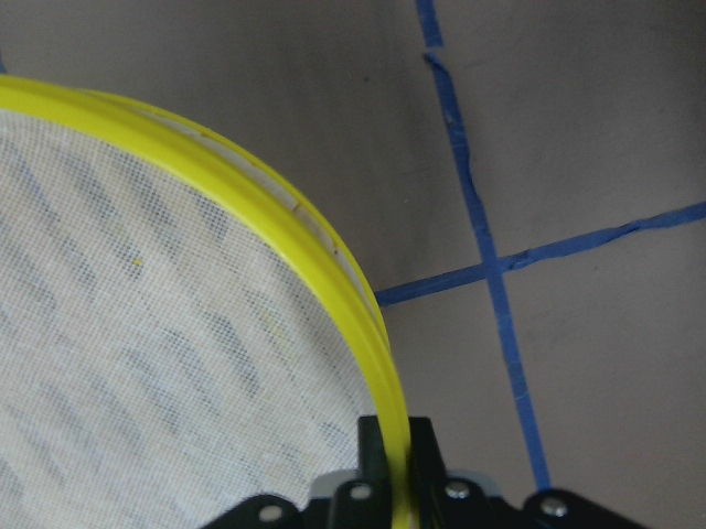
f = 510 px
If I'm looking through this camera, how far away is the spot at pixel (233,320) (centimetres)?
14.9 cm
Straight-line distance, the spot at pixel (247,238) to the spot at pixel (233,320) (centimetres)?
2.6 cm
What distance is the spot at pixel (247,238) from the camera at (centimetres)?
13.9 cm
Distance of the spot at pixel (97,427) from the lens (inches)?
6.3 in
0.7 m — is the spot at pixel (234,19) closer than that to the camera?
yes
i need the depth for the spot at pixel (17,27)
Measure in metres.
0.277 m
